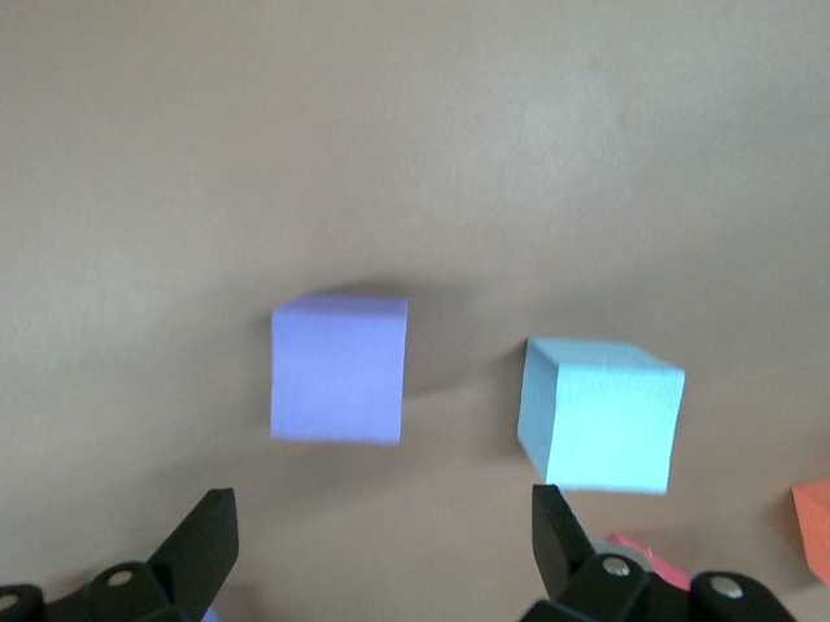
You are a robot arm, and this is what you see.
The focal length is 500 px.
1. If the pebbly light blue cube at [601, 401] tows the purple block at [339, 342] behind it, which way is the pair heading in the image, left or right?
Right.
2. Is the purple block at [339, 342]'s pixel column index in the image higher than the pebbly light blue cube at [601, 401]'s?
No.
